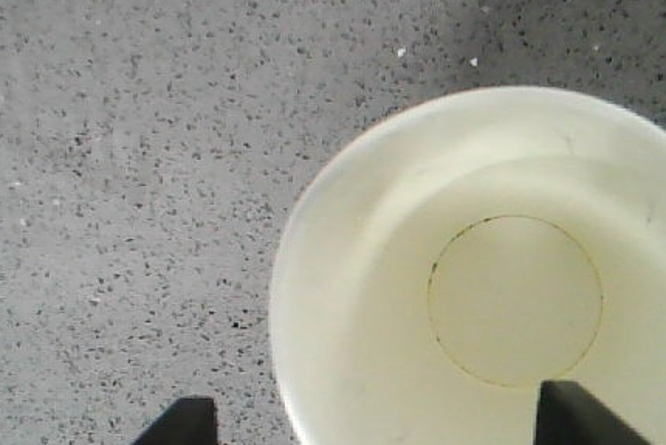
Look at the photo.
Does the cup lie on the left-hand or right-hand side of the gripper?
right

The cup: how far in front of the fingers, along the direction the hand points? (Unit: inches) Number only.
5.7

